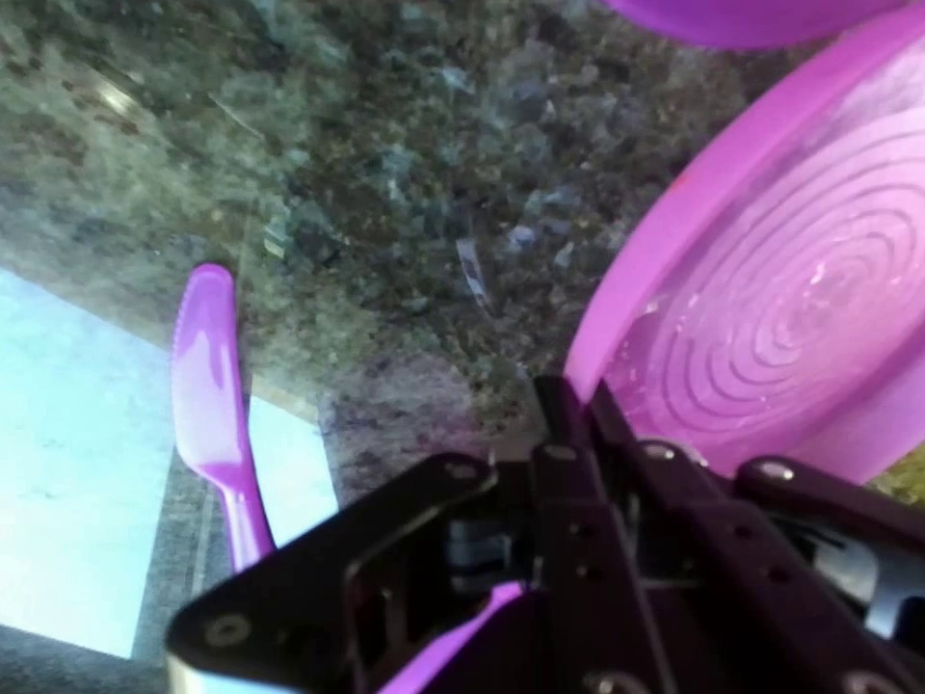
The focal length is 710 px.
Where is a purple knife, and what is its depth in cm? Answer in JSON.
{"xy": [210, 376], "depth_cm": 21.7}
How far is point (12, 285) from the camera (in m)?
0.191
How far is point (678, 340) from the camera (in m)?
0.180
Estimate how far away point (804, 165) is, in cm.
15.4
